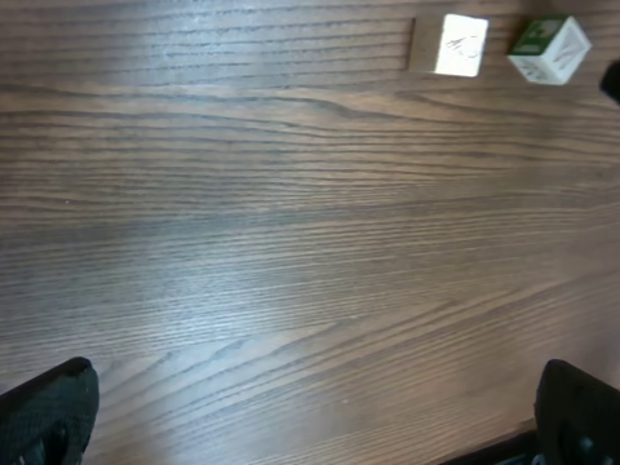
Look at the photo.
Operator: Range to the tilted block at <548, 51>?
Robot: I'd estimate 10.0 in.
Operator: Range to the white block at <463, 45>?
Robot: I'd estimate 9.2 in.
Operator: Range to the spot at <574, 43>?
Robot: I'd estimate 10.2 in.
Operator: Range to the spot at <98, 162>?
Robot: I'd estimate 8.4 in.
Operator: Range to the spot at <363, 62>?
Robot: I'd estimate 9.7 in.
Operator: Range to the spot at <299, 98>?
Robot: I'd estimate 9.4 in.
